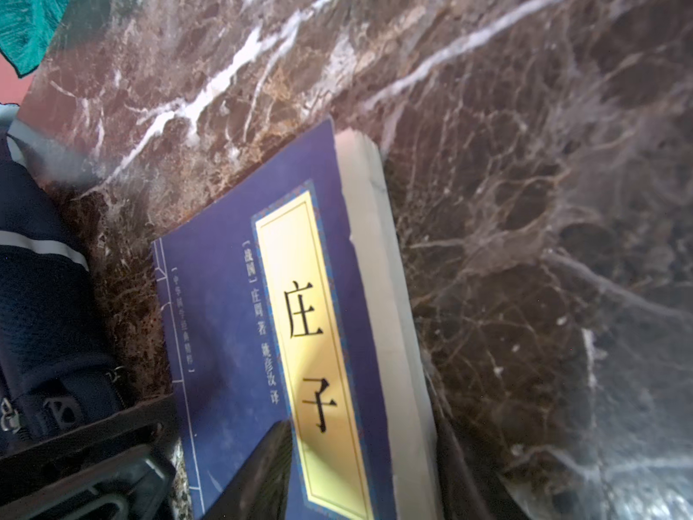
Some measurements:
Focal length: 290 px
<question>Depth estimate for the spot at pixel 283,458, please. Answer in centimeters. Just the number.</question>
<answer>8.2</answer>
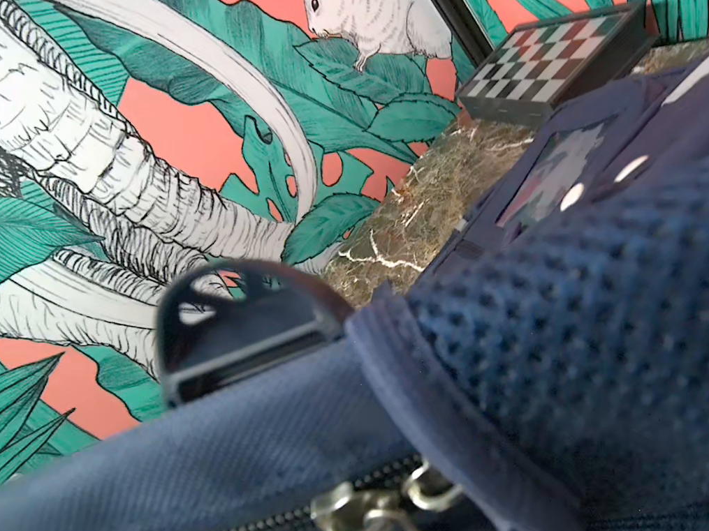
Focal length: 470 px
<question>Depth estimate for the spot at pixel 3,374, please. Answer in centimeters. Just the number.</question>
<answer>68.9</answer>
